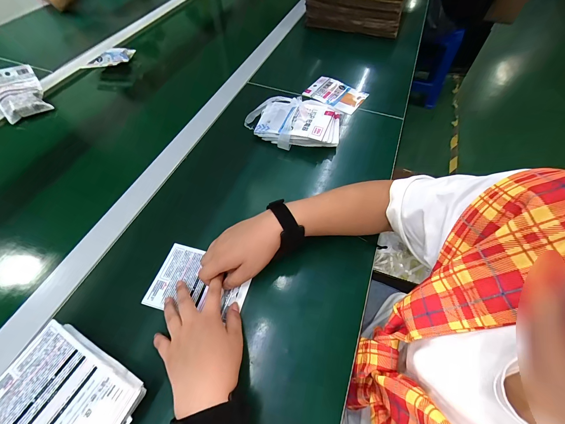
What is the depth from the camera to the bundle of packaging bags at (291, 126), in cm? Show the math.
Edges: (244, 123), (339, 123)
True size across the view ≈ 20.8 cm
Apparent size = 339 − 244 = 95 px
Focal length ≈ 260 px
Distance from the camera = focal length × true size ÷ apparent size = 260 × 20.8 ÷ 95 = 56.9 cm
